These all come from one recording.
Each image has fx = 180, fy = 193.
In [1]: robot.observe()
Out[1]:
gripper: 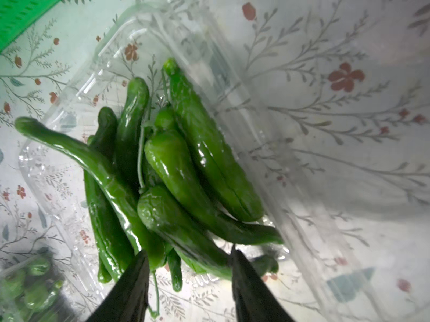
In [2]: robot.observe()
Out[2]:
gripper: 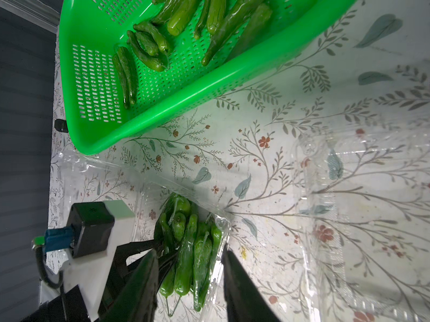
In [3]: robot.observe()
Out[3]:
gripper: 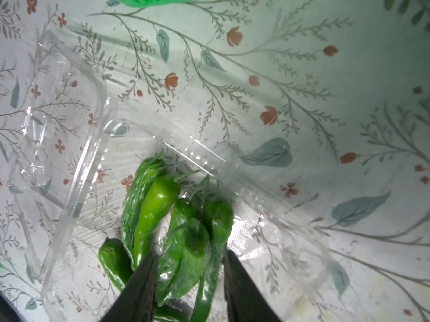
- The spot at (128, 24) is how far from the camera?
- 5.5 inches
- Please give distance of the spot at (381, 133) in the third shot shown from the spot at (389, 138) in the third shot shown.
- 0.2 inches
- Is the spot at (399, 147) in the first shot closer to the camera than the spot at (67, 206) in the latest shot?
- yes
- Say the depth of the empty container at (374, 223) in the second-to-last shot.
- 7.3 inches
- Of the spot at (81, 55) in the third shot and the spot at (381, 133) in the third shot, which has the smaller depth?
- the spot at (381, 133) in the third shot
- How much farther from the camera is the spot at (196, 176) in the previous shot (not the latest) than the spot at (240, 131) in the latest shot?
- 5.3 inches
